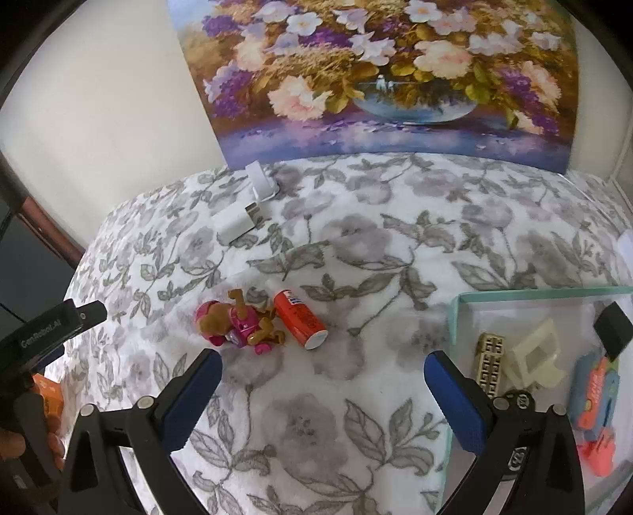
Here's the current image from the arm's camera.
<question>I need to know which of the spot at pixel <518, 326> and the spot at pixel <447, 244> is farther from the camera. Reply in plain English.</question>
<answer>Of the spot at pixel <518, 326> and the spot at pixel <447, 244>, the one farther from the camera is the spot at pixel <447, 244>.</answer>
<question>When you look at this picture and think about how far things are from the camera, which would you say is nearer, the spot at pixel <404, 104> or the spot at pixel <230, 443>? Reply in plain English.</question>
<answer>Of the spot at pixel <404, 104> and the spot at pixel <230, 443>, nearest the camera position is the spot at pixel <230, 443>.</answer>
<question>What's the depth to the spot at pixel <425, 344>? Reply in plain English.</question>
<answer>The camera depth at the spot at pixel <425, 344> is 6.9 in.</answer>
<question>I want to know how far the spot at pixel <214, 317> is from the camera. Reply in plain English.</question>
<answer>The spot at pixel <214, 317> lies at roughly 7.5 in from the camera.</answer>
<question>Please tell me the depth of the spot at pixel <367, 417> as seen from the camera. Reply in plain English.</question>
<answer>From where the picture was taken, the spot at pixel <367, 417> is about 6.2 in away.</answer>
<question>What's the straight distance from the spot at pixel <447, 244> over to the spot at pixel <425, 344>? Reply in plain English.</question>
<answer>The spot at pixel <425, 344> lies at a distance from the spot at pixel <447, 244> of about 4.0 in.</answer>
